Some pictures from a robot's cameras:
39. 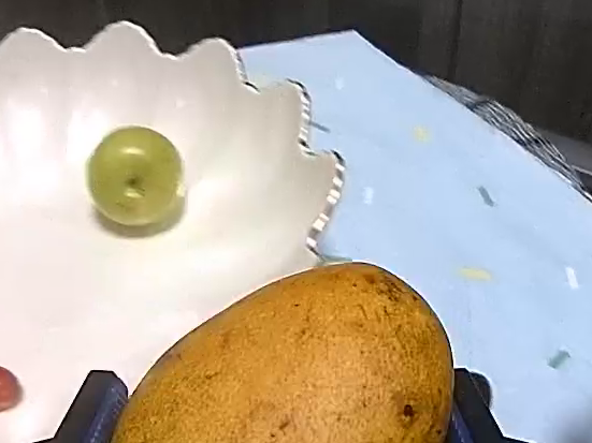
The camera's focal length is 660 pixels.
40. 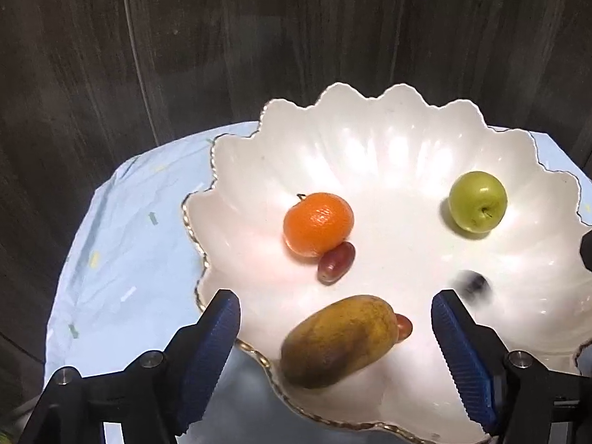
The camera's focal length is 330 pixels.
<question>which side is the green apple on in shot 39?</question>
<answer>left</answer>
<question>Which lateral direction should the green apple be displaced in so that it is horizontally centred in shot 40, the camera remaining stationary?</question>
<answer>left</answer>
